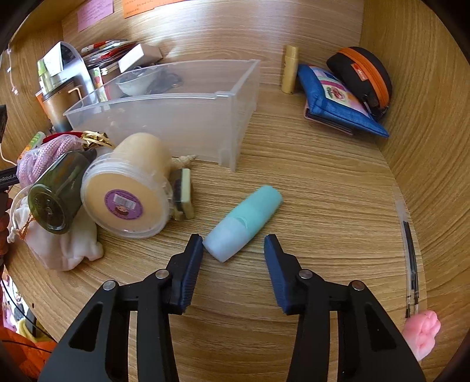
Guess how far the cream tub is from the lens. Round it. -> 4 inches
Measure the width of the teal tube from the image. Round it. -> 1 inch
Depth estimate for the teal tube, please. Round it. -> 5 inches
Find the real distance, not the image one, between the cream tub located at [129, 200] and the teal tube located at [244, 220]. Round it. -> 3 inches
